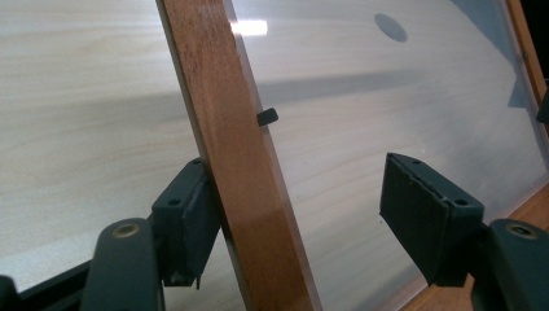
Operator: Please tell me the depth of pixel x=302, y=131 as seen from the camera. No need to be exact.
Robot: It's about 20 cm away.
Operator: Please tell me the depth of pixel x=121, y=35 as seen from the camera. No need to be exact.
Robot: It's about 18 cm away.
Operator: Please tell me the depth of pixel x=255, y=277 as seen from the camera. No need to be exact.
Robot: It's about 8 cm away.
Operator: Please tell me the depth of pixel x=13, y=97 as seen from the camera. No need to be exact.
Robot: It's about 14 cm away.
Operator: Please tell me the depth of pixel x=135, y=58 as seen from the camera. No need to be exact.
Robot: It's about 18 cm away.
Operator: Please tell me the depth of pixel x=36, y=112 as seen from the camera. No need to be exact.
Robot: It's about 14 cm away.
